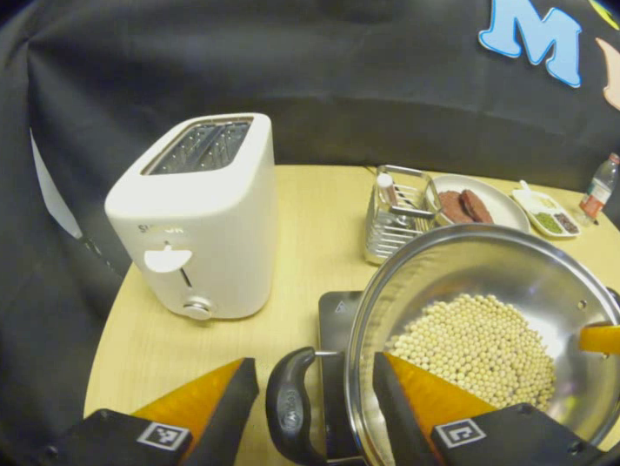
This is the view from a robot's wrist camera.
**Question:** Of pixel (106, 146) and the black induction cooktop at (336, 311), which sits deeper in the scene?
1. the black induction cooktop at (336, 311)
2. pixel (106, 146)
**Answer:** 2

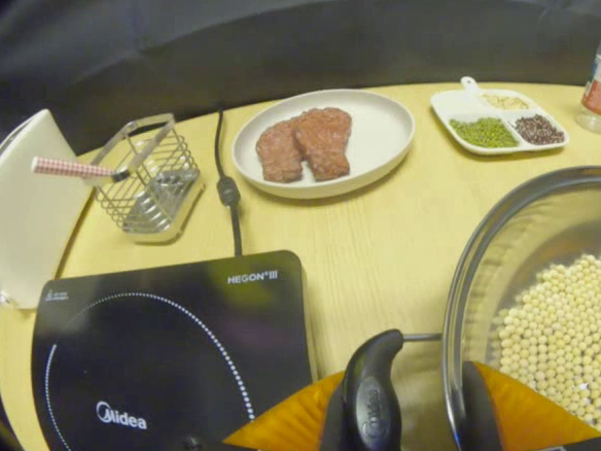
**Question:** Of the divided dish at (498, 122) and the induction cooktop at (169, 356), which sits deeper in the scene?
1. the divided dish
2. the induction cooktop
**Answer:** 1

